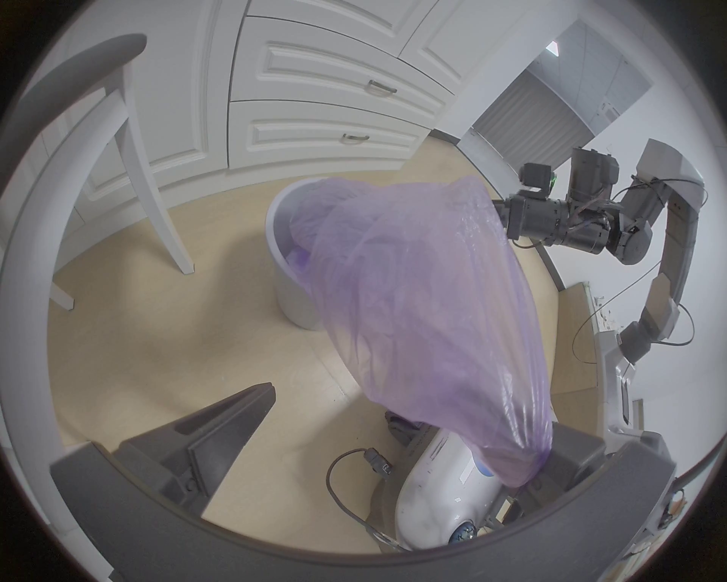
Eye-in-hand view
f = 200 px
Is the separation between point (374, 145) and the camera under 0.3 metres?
no
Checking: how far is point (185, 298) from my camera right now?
Somewhere near 33.2 centimetres.
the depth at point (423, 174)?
I'd say 101.3 centimetres.
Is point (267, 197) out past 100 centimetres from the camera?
no
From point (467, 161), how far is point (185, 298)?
About 247.6 centimetres, straight-line.
